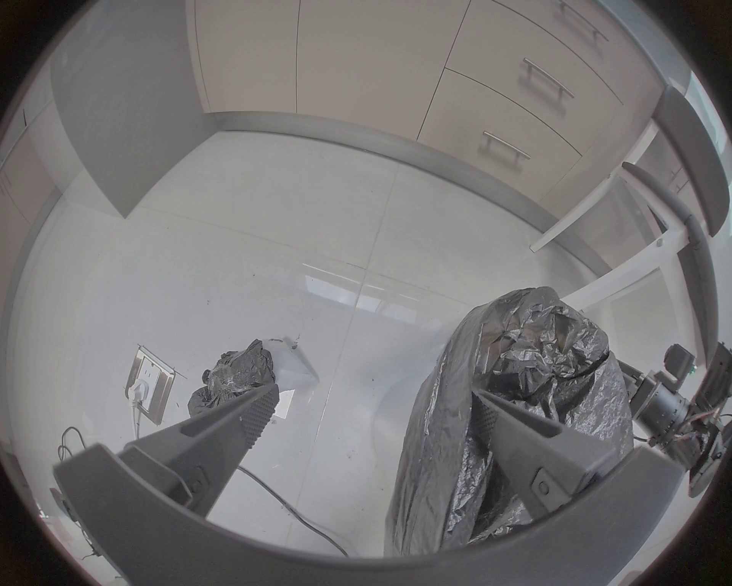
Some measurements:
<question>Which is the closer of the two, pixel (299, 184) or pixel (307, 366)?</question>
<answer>Pixel (307, 366)</answer>
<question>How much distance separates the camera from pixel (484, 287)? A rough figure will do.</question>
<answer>Roughly 444 millimetres</answer>
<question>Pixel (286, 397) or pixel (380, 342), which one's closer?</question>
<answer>Pixel (286, 397)</answer>
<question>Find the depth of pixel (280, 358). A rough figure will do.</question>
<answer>Roughly 259 millimetres</answer>
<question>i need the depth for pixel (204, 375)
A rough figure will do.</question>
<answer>Roughly 255 millimetres</answer>
